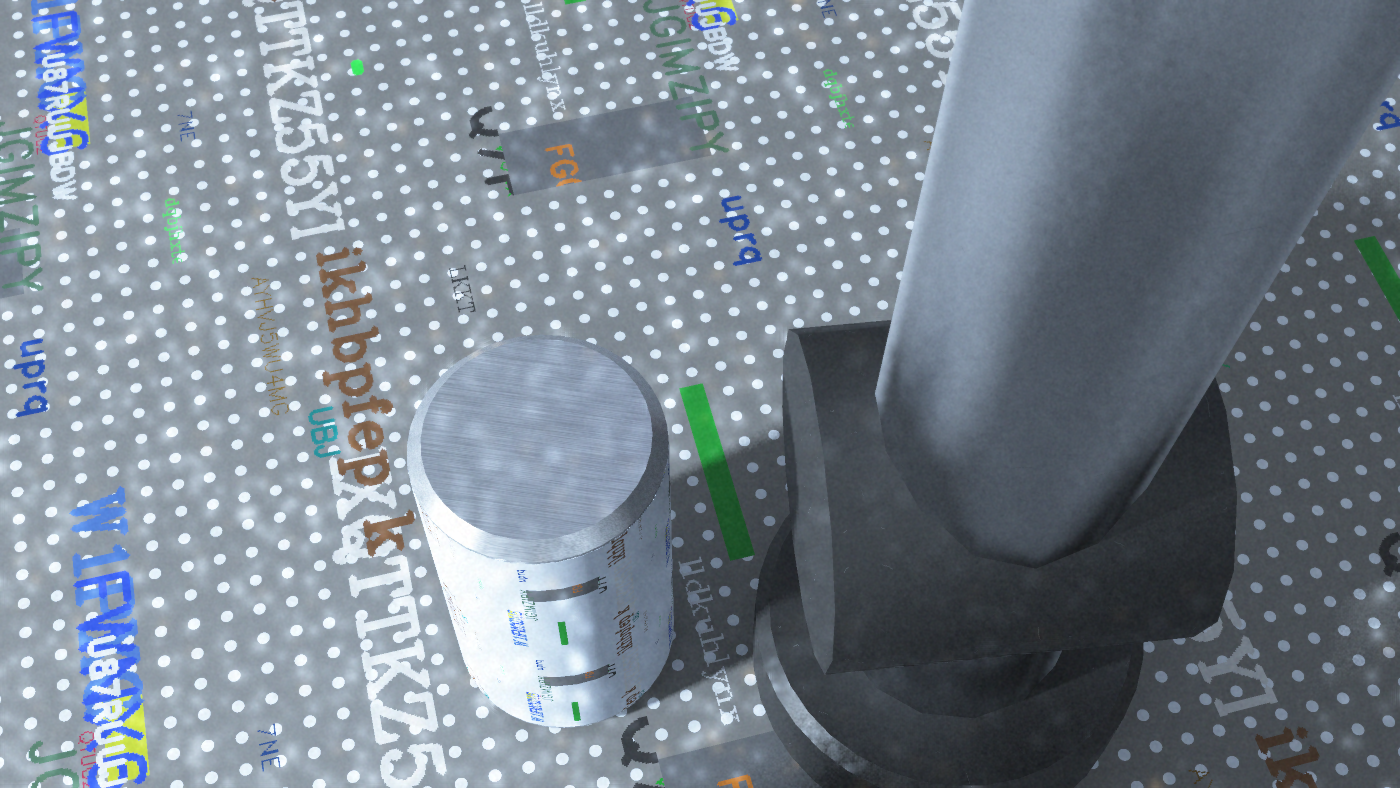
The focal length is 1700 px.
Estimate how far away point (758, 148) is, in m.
0.630
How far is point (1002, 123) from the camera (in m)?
0.265
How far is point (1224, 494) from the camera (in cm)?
38.9
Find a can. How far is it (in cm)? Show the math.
Position in the image: (549, 524)
Endpoints: (426, 534), (670, 528)
Size in the image = √((670 − 426)² + (534 − 528)²) = 244 px
Physical size ≈ 6.3 cm
Distance = focal length × physical size ÷ size in the image = 1700 × 6.3 ÷ 244 = 43.9 cm
